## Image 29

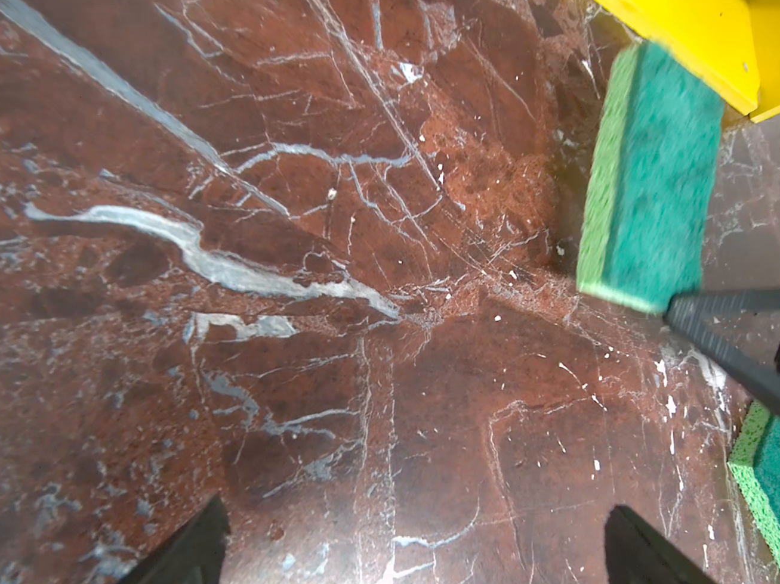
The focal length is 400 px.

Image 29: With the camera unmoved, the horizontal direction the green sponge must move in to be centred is left.
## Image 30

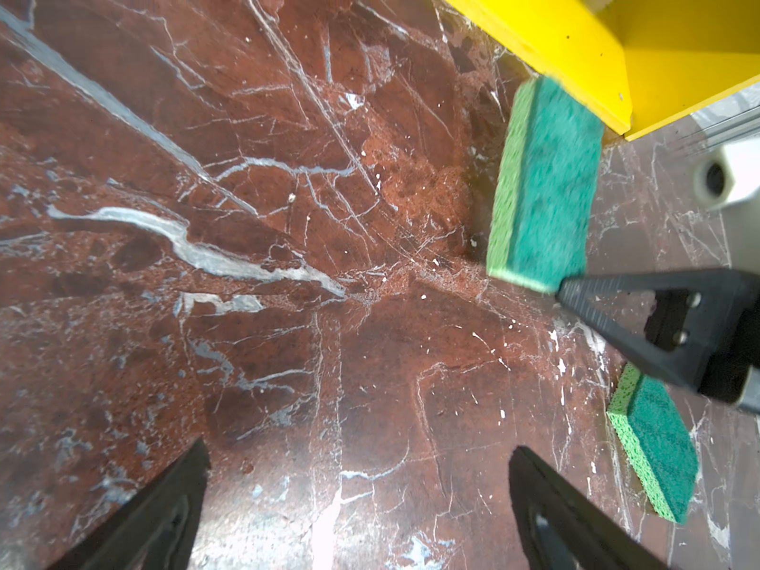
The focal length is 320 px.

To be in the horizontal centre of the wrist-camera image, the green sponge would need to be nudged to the left.
